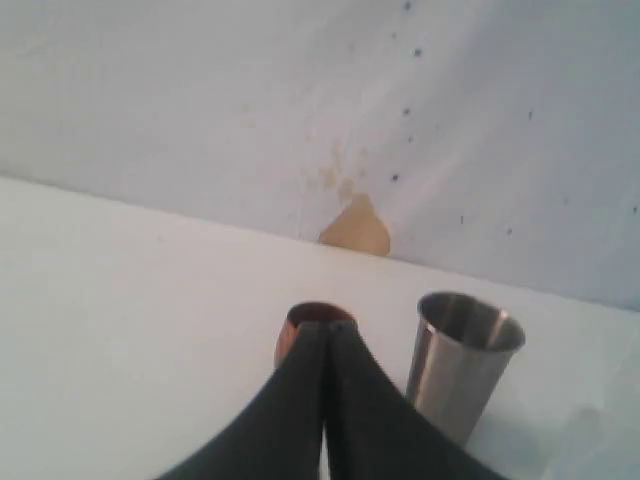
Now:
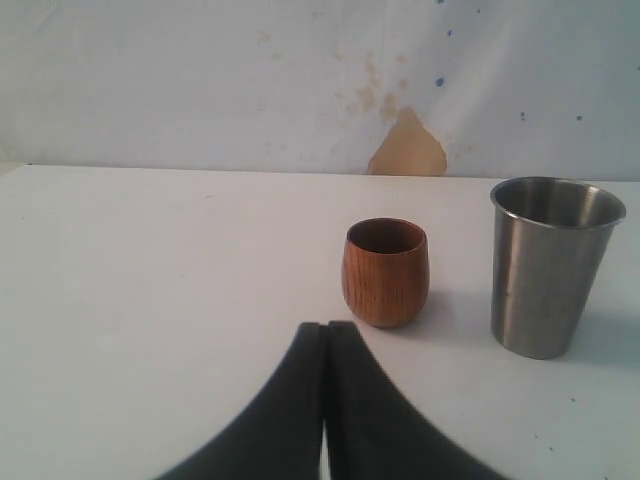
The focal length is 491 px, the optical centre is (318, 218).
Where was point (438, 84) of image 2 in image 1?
[393, 179]
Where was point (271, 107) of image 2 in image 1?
[239, 168]
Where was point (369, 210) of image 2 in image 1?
[313, 282]
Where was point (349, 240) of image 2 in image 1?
[288, 319]
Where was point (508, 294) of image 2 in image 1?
[420, 395]
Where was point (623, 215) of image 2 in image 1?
[522, 343]
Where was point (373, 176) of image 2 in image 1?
[323, 246]
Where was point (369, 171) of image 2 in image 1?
[320, 240]
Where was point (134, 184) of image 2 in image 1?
[91, 216]
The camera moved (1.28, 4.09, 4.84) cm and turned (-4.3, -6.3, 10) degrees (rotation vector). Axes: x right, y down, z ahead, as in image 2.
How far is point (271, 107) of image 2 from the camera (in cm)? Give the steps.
Match in image 1: (239, 168)
Lens distortion: small
Corrected for the turn = (239, 168) rotated by (4.3, 6.3, -10) degrees = (282, 141)
Shift in y = 141 - 107 = 34 px
Pixels from centre = 141 - 218 = -77 px
Depth = (focal length * move down - pixels from centre * move ahead) / shift = (491 * 4.09 - (-77) * 4.84) / 34 = (2008.19 - (-372.68)) / 34 = 2380.87 / 34 = 70.0 cm
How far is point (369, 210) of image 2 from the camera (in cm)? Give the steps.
Match in image 1: (313, 282)
Lens distortion: small
Corrected for the turn = (313, 282) rotated by (4.3, 6.3, -10) degrees = (375, 240)
Shift in y = 240 - 210 = 30 px
Pixels from centre = 240 - 218 = 22 px
Depth = (focal length * move down - pixels from centre * move ahead) / shift = (491 * 4.09 - 22 * 4.84) / 30 = (2008.19 - 106.48) / 30 = 1901.71 / 30 = 63.4 cm
